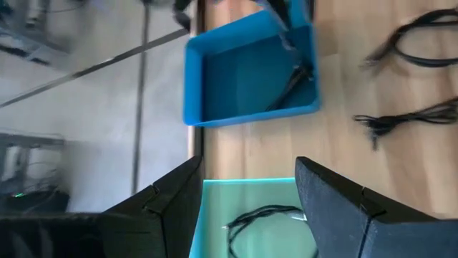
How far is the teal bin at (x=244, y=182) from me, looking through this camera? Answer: 0.436 metres.
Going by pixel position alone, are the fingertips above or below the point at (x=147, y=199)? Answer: Above.
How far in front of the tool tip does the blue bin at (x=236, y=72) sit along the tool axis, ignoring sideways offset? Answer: 0.405 metres.
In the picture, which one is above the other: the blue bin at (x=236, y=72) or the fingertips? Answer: The blue bin at (x=236, y=72).
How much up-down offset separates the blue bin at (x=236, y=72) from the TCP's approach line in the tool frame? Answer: 0.006 metres up.
